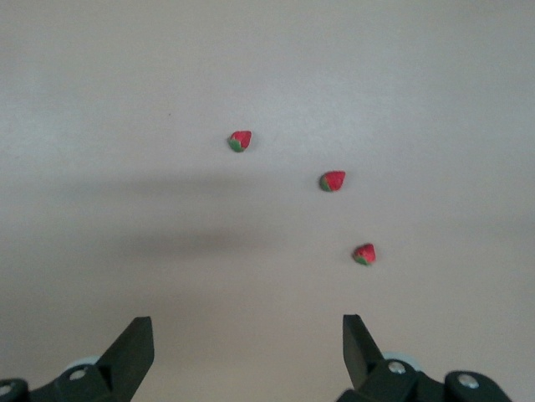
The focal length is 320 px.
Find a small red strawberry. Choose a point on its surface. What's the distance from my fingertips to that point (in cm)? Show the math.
Where the fingertips would meet: at (248, 320), depth ≈ 16.4 cm
Small red strawberry: at (238, 141), depth ≈ 48.7 cm
Forward = object depth - fingertip depth = 48.7 - 16.4 = 32.3 cm
Right of the fingertips ≈ -3.6 cm
Down from the fingertips ≈ -15.0 cm
Distance = √(forward² + right² + down²) = √(32.3² + (-3.6)² + (-15.0)²) = 35.8 cm
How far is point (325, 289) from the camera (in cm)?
55.9
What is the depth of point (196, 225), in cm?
53.4
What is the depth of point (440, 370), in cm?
58.7
